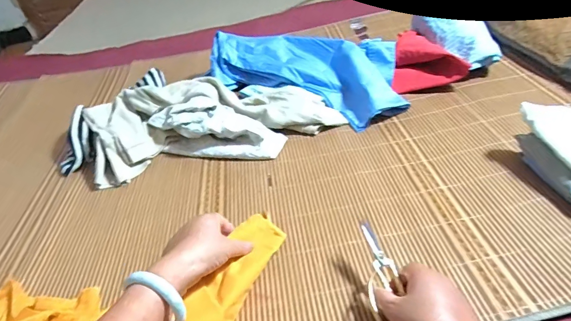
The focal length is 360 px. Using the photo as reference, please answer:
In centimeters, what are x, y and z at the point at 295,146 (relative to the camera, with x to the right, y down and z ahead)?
(1.9, -2.7, 70.4)

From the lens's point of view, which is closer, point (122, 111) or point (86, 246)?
point (86, 246)

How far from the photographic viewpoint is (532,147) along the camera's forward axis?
0.550m

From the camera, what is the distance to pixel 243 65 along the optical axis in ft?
2.907

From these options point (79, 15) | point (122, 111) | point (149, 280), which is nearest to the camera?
point (149, 280)

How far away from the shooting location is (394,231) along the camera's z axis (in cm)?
52.4

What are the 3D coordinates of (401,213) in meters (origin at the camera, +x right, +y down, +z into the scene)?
(0.176, 0.080, 0.546)

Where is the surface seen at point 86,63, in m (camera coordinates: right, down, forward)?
(-0.652, -0.317, 1.185)

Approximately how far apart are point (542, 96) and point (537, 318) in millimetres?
512

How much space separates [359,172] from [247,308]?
0.990 feet

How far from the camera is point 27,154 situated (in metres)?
0.810

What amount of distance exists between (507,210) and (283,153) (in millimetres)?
373

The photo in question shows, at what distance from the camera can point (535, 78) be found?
77.9cm

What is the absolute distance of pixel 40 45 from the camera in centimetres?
147.0

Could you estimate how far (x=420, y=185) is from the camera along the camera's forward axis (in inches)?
23.04

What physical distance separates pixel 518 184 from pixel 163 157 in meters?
0.630

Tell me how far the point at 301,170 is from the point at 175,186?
23.1 cm

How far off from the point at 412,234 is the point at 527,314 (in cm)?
15.9

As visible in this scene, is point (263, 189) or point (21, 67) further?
point (21, 67)

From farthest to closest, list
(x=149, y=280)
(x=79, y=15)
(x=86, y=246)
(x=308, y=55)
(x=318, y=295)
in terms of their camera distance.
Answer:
1. (x=79, y=15)
2. (x=308, y=55)
3. (x=86, y=246)
4. (x=318, y=295)
5. (x=149, y=280)

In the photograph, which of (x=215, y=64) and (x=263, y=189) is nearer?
(x=263, y=189)

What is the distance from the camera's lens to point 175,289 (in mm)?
368

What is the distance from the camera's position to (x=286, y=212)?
0.578 m
